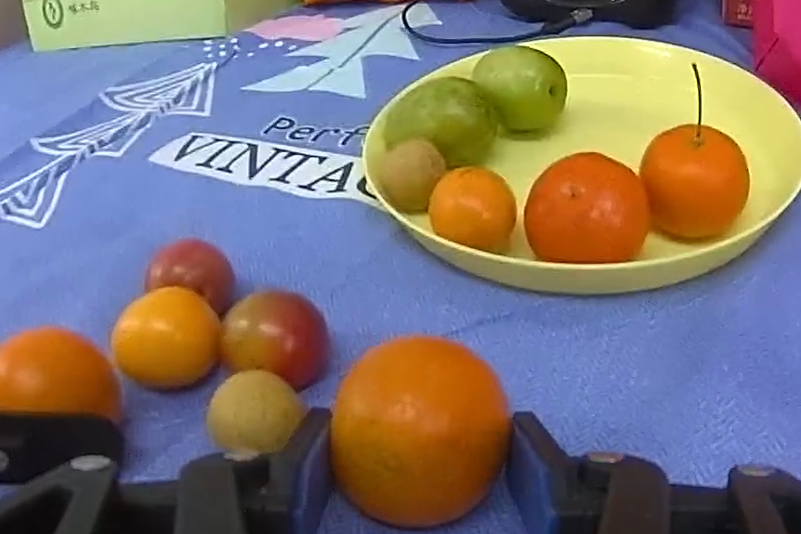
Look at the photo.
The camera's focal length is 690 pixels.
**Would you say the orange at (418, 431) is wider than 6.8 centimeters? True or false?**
false

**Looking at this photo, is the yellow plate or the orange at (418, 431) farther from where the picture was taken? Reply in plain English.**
The yellow plate is farther.

